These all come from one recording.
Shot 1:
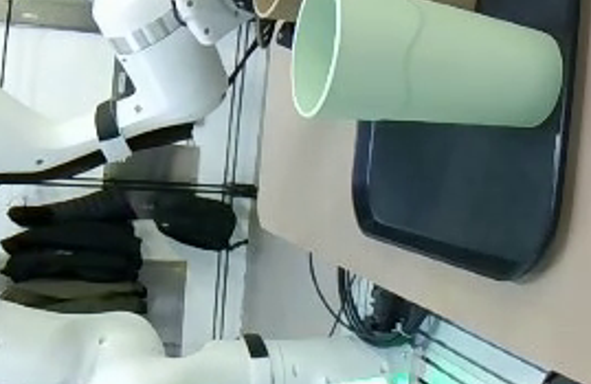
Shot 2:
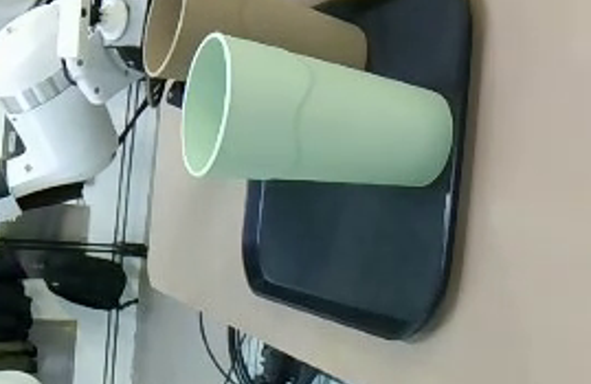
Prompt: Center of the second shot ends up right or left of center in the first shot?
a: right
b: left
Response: a

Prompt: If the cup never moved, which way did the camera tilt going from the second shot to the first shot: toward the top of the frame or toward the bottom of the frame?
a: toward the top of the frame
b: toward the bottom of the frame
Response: b

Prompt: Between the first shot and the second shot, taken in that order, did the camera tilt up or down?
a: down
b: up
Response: b

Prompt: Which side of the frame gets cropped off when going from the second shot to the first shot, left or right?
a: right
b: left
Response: a

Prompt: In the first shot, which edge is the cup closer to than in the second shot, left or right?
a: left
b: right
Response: b

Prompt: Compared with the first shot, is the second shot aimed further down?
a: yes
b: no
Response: b

